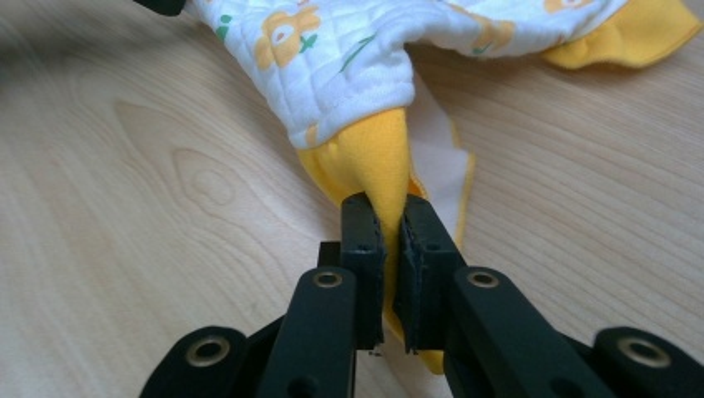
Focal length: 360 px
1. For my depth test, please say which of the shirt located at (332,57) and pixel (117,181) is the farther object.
Pixel (117,181)
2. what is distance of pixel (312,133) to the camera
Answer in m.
~0.106 m
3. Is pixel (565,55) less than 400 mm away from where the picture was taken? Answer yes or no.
Yes
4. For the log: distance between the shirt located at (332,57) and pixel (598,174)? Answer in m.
~0.115 m
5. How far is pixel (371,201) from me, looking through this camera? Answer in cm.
~9.5 cm
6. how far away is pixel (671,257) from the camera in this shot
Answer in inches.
~4.9 in
